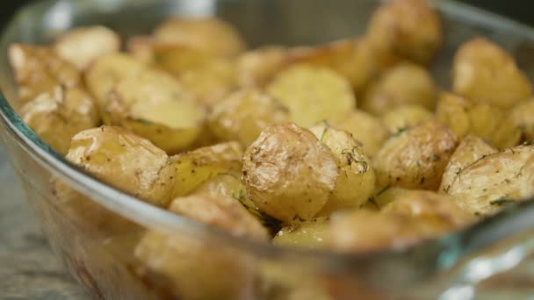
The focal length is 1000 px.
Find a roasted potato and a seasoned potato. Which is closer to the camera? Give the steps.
Roasted potato: pixel (124, 162), depth ≈ 38.2 cm
Seasoned potato: pixel (380, 231), depth ≈ 30.7 cm
Compare the depths: 30.7 < 38.2
Closer to the camera: seasoned potato
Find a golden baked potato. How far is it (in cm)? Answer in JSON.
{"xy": [289, 173], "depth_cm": 37.4}
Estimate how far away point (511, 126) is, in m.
0.464
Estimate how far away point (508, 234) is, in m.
0.308
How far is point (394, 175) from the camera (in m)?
0.425
